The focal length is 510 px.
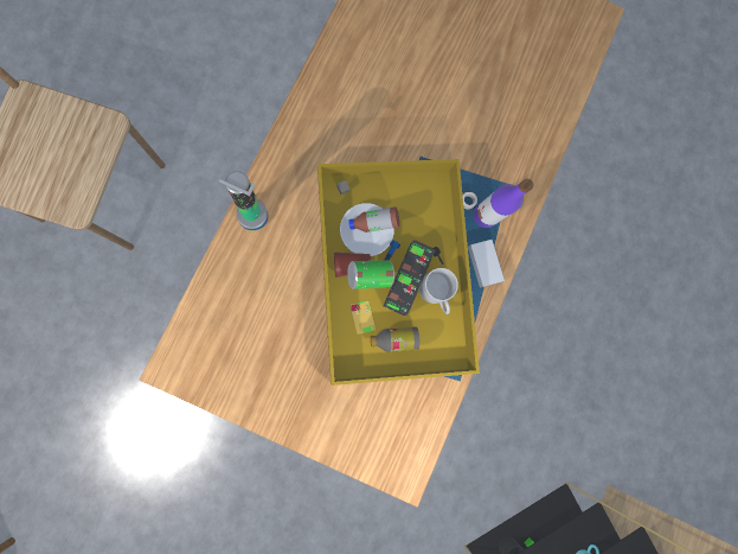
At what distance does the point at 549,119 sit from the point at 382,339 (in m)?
0.86

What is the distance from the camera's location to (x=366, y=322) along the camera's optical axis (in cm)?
143.7

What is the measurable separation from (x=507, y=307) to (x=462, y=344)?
92.5 centimetres

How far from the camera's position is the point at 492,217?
140.8cm

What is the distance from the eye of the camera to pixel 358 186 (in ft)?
4.87

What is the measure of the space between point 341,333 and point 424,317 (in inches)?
9.49

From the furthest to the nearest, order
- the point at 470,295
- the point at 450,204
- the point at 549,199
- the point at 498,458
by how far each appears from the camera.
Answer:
the point at 549,199 > the point at 498,458 > the point at 450,204 > the point at 470,295

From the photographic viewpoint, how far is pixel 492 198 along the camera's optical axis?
53.32 inches

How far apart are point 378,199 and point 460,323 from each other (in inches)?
16.81

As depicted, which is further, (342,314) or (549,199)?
(549,199)

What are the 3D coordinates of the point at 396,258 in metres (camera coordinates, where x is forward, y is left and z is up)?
(1.470, -0.079, 0.054)

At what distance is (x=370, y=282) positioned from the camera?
1334 millimetres

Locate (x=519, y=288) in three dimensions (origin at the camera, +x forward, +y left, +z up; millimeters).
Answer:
(2327, -685, -54)

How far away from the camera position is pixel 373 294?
1.45m

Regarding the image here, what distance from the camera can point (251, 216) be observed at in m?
1.36

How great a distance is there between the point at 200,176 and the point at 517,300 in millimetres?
1515

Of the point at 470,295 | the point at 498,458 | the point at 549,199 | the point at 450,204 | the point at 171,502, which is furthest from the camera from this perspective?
the point at 549,199

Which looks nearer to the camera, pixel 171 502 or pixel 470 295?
pixel 470 295

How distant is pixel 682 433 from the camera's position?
2322mm

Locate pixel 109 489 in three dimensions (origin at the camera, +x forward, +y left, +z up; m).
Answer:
(2.042, 1.041, -0.851)

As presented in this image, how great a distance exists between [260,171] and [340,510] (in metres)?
1.45

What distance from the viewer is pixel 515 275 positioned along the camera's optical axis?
2333 mm
